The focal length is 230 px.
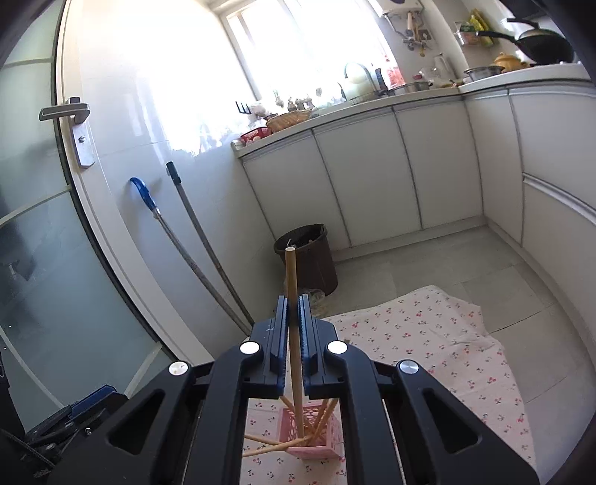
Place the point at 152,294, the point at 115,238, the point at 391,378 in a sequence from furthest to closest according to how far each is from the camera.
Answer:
the point at 152,294, the point at 115,238, the point at 391,378

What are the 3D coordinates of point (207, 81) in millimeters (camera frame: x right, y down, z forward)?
(-466, -894, 939)

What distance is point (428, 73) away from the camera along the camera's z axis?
3.088 feet

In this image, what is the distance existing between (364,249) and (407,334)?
2.751ft

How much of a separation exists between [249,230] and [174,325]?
69.1 cm

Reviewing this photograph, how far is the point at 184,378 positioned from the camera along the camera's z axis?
6.4cm

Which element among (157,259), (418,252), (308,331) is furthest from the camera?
(418,252)

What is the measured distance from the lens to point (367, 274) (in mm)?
1119

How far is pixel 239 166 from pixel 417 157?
2.916 ft

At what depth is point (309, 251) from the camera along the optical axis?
3.160ft

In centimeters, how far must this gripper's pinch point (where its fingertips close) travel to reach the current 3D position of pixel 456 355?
39.0

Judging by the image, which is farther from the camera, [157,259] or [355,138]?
[355,138]

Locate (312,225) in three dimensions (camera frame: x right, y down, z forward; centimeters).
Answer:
(9.3, -10.9, 115.4)

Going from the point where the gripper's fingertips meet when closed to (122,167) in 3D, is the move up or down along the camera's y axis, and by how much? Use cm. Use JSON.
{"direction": "up", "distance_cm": 25.6}

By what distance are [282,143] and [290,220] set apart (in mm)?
405

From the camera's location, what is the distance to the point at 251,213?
1131 mm

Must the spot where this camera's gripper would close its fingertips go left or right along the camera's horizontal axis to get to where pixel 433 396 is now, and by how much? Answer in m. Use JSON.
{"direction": "right", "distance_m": 0.045}

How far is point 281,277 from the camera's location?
1247 millimetres

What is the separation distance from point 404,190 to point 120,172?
1.156 m

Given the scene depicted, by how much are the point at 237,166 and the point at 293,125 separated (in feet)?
1.195

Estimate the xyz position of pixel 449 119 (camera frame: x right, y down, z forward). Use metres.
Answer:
(0.743, -0.607, 0.783)

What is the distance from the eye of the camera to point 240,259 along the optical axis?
0.954 m

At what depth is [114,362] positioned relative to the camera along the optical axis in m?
0.282

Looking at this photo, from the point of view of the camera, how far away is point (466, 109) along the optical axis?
726 mm

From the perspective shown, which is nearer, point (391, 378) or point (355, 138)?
point (391, 378)

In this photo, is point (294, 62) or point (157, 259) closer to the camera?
point (157, 259)

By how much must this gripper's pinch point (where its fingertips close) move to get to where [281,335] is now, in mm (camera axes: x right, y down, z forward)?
(-6, 2, -34)
